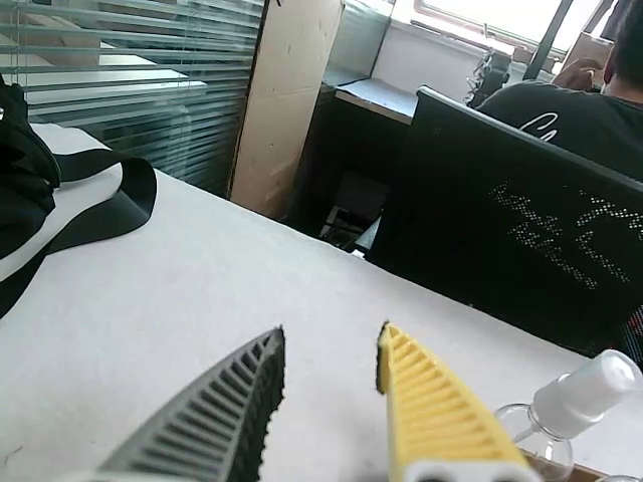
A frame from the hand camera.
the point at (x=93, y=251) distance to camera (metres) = 0.410
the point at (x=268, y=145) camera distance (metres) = 1.402
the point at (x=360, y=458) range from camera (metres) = 0.305
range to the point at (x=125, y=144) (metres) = 0.893
